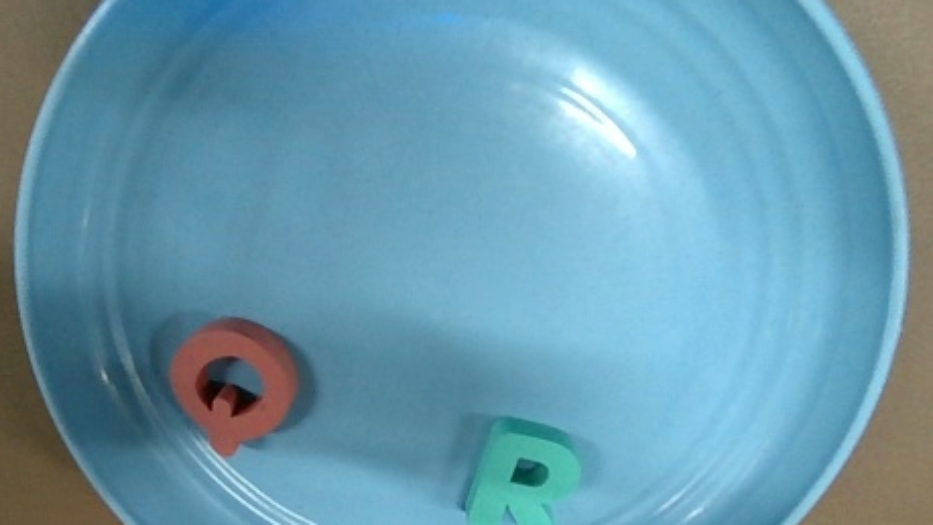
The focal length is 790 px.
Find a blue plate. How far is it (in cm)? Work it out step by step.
Pixel: (535, 151)
Endpoints: (17, 272), (905, 272)
Span in the image = 905 - 17 = 888 px
Real span ≈ 19.2 cm
Distance = focal length × real span / span in the image = 790 × 19.2 / 888 = 17.1 cm
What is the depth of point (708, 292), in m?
0.19
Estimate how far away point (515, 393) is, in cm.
20.6
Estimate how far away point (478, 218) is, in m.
0.19
